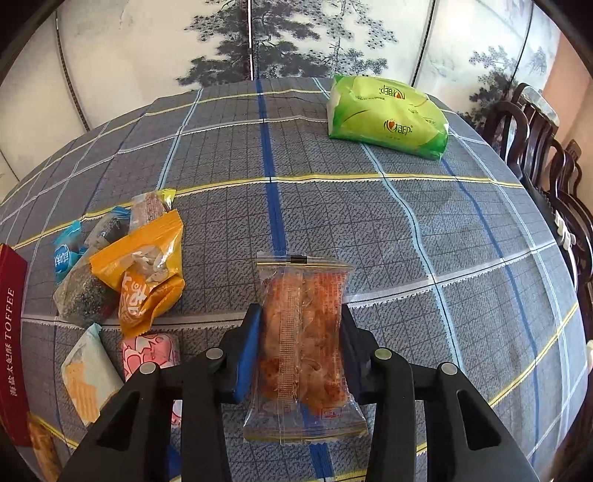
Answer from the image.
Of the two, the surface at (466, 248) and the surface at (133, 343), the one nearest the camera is the surface at (133, 343).
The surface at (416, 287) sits 14.1 centimeters from the camera.
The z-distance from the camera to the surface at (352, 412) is 8.8 centimeters.
